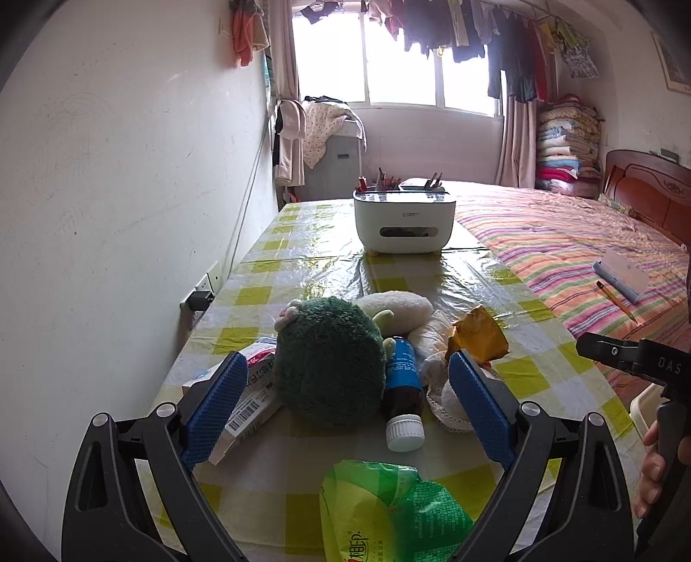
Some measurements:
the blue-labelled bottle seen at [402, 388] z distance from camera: 21.0 cm.
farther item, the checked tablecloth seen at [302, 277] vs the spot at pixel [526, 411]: The checked tablecloth seen at [302, 277].
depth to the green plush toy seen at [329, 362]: 18.6 cm.
